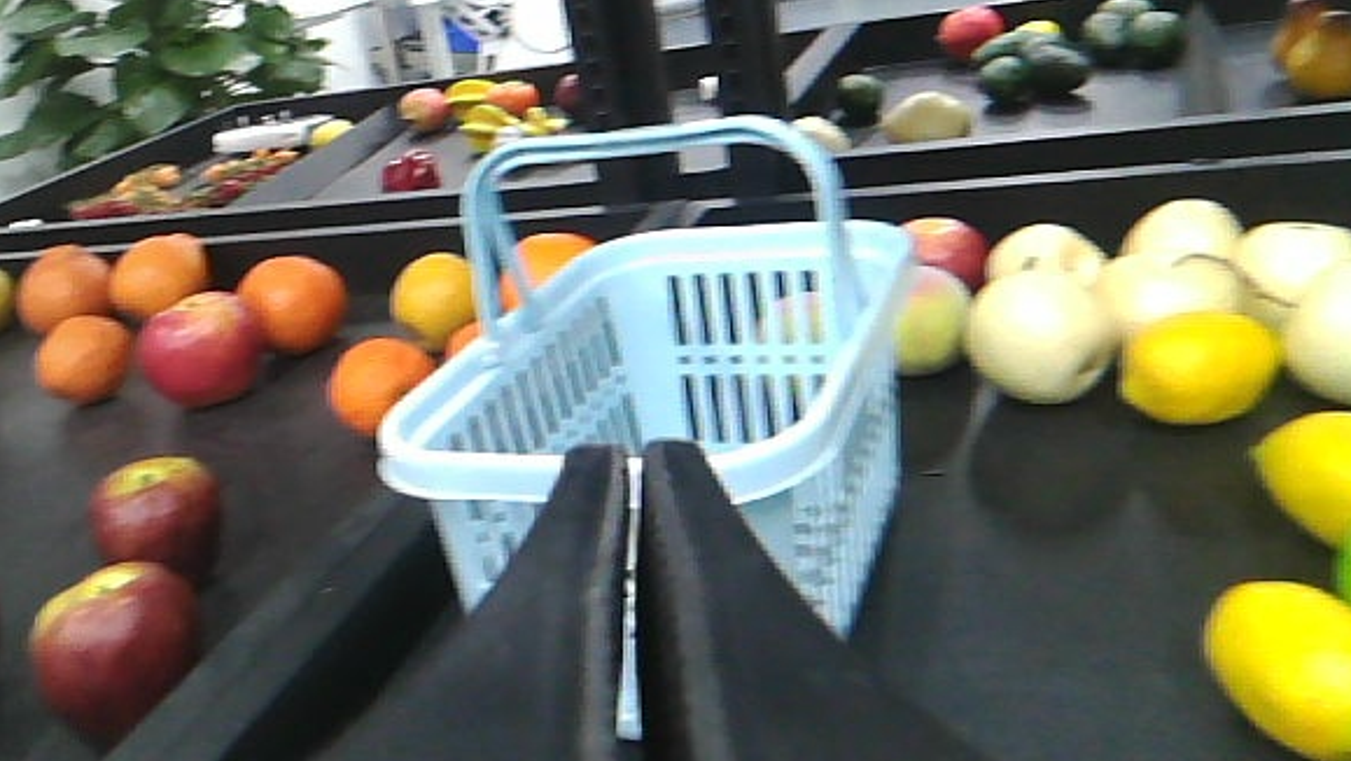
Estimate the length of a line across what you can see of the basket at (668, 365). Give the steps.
Actual span ≈ 21.4 cm
Endpoints: (464, 351), (894, 381)
Apparent span = √((894 - 464)² + (381 - 351)²) = 431 px
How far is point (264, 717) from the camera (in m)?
0.475
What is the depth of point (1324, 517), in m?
0.529
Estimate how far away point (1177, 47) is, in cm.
142.3
